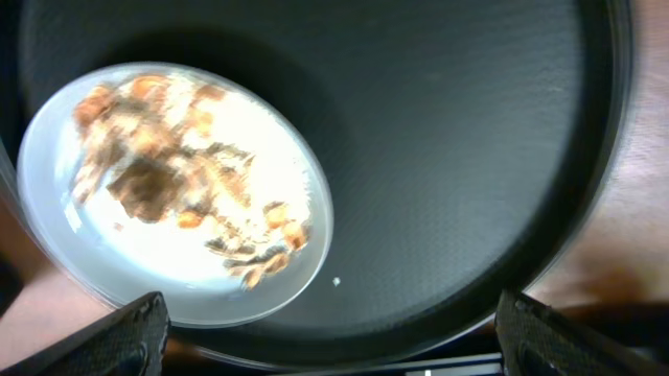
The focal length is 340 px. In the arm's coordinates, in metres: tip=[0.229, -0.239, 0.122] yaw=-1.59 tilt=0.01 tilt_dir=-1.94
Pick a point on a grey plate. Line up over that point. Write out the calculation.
Grey plate: at (210, 303)
Spot straight below the gripper: (333, 151)
Error right in the image ≈ -0.095 m
Error up in the image ≈ -0.124 m
Image right, in the arm's axes = (cos(yaw), sin(yaw)) = (cos(-1.59), sin(-1.59)) = (-0.019, -1.000)
Image up, in the arm's axes = (-sin(yaw), cos(yaw)) = (1.000, -0.019)
Move = error right · image right + error up · image up = -0.095 · (-0.019, -1.000) + (-0.124) · (1.000, -0.019) = (-0.122, 0.097) m
Goal = tip + move = (0.229, -0.239) + (-0.122, 0.097) = (0.107, -0.142) m
Distance to move = √((-0.122)² + 0.097²) = 0.156 m
Lined up already (within 0.02 m)? 0.156 ≥ 0.02, so no
